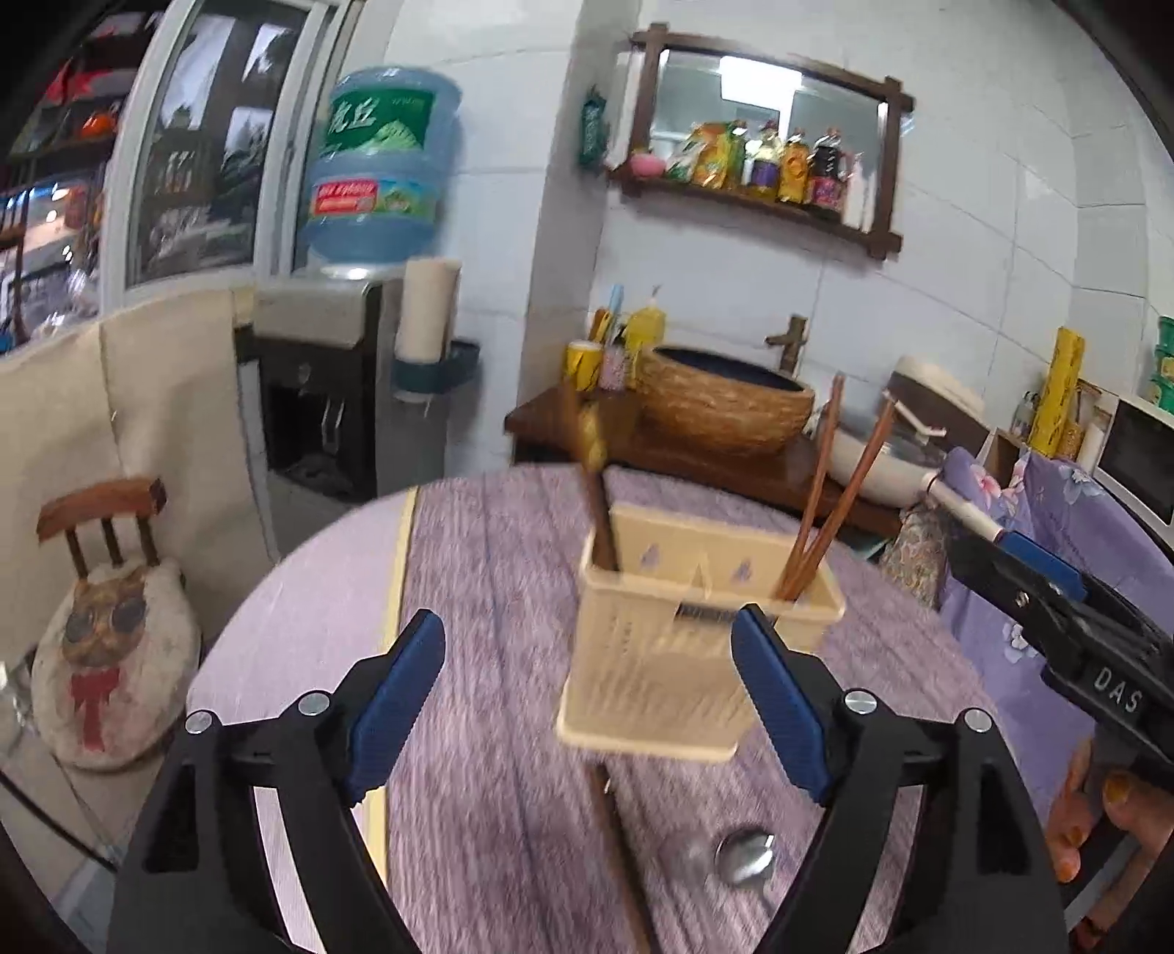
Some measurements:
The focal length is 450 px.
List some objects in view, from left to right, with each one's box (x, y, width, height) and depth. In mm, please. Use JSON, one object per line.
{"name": "black water dispenser", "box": [252, 274, 226, 230], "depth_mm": 693}
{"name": "blue water bottle jug", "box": [305, 66, 156, 198], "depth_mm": 547}
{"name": "beige plastic utensil holder", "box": [556, 505, 289, 257], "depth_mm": 232}
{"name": "yellow cup", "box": [564, 341, 39, 50], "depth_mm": 1039}
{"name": "yellow soap bottle", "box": [624, 285, 42, 101], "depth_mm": 1066}
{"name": "woven vessel sink", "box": [637, 346, 177, 109], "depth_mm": 753}
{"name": "brown wooden chopstick", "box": [773, 374, 72, 226], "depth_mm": 255}
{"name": "brown wooden chopstick", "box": [781, 400, 113, 201], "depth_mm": 245}

